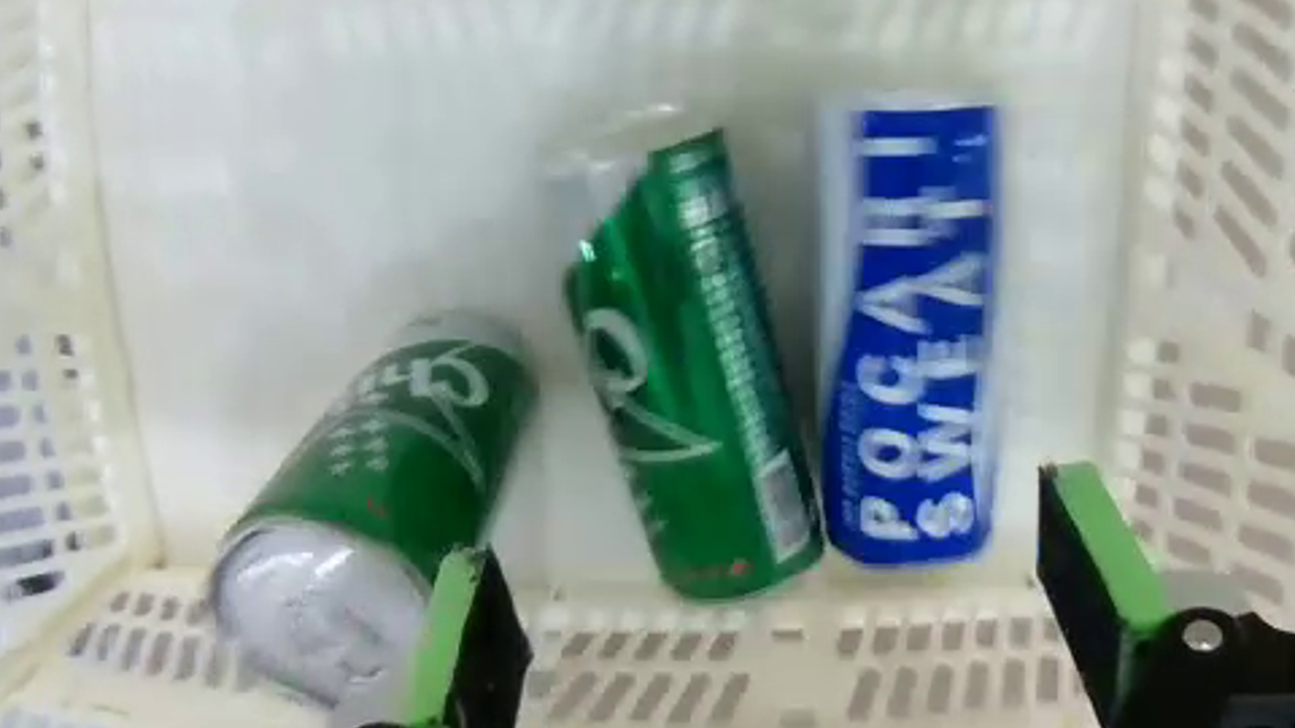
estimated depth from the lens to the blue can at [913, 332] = 22 cm
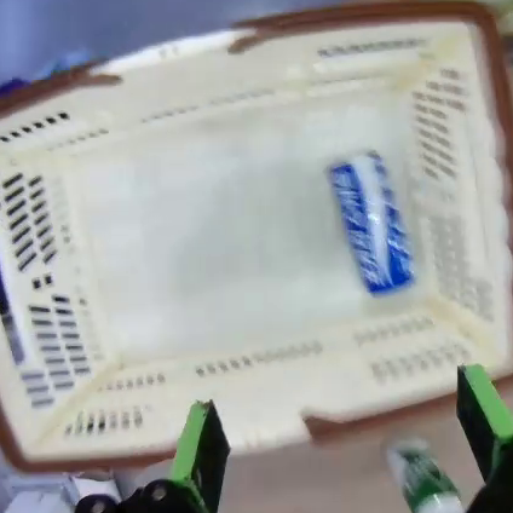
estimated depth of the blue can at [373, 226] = 42 cm
